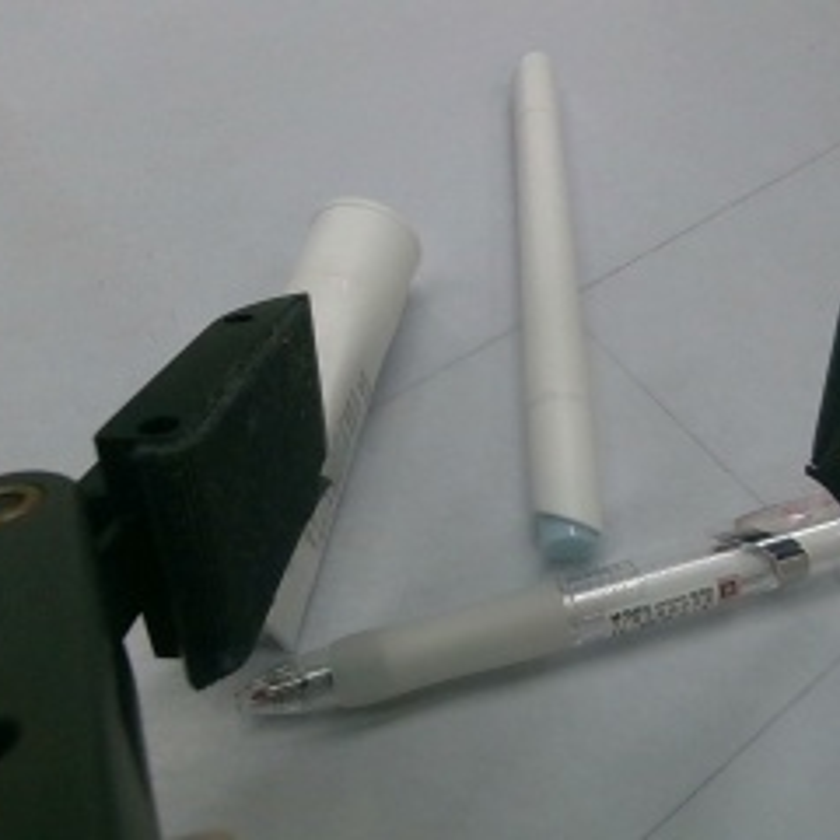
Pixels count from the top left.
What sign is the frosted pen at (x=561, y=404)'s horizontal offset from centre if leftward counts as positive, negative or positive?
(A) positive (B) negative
B
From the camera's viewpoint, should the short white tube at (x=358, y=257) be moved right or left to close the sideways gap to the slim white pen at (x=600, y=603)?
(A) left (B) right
B
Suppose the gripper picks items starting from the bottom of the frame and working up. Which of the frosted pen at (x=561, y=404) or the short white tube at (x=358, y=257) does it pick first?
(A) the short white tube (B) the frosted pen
B
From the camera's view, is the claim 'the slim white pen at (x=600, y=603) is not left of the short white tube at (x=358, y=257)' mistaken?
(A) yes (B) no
B
